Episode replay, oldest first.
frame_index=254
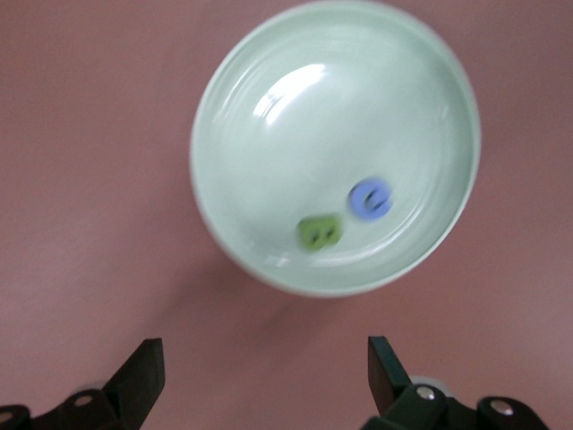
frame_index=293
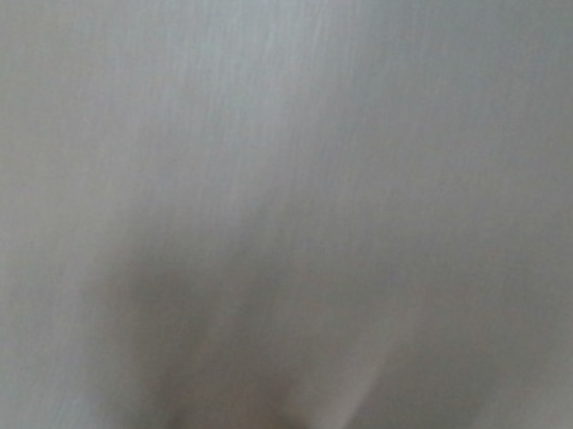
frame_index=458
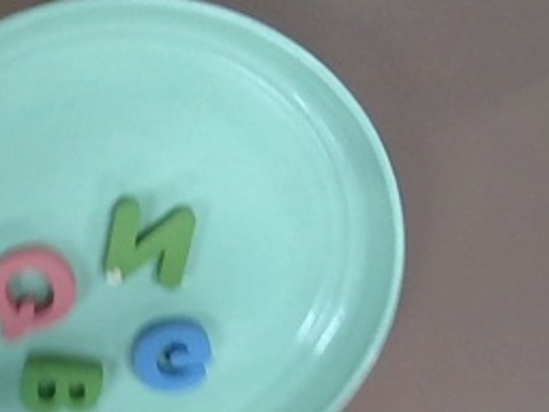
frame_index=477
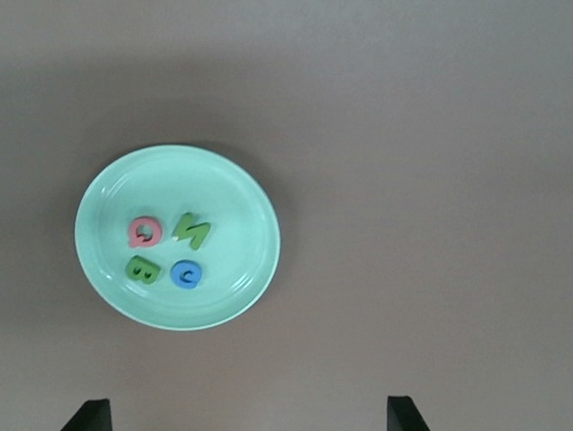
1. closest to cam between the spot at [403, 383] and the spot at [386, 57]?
the spot at [386, 57]
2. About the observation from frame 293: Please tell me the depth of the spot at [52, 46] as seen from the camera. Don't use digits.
six inches
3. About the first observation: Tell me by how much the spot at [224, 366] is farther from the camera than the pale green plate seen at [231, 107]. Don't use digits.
two inches
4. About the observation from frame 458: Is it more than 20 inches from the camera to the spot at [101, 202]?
no
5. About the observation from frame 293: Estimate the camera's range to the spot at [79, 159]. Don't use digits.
six inches
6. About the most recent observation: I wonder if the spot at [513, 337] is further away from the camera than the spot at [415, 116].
yes
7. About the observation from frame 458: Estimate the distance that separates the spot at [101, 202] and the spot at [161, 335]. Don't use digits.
two inches
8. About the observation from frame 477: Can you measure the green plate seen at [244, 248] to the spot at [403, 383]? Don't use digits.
eleven inches
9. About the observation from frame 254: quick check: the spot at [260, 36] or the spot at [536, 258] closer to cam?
the spot at [260, 36]
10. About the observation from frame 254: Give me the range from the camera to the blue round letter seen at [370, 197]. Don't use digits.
ten inches
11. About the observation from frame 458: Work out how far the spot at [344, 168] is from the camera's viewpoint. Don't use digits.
twelve inches
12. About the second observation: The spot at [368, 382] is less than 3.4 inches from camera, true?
no
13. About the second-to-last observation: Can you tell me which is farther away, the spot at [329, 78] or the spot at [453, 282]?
the spot at [453, 282]
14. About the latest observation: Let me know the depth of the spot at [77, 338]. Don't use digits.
twenty inches
